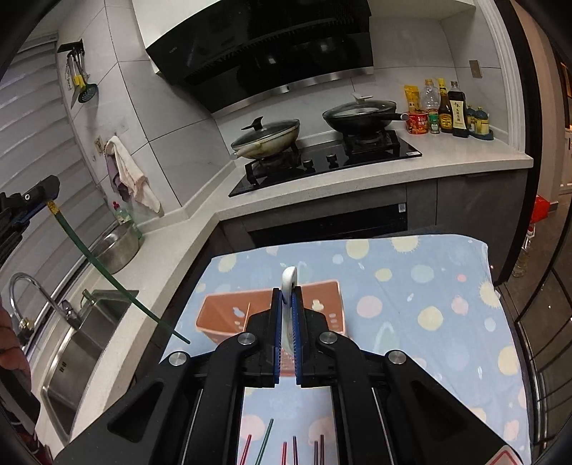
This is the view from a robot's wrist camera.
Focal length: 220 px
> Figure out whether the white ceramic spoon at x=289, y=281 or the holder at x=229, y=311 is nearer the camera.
white ceramic spoon
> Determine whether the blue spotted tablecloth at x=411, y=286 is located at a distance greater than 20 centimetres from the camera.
yes
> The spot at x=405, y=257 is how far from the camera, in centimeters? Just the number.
41.5
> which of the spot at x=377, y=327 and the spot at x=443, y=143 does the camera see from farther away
spot at x=443, y=143
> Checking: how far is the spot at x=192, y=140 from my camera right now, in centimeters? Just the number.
90.7
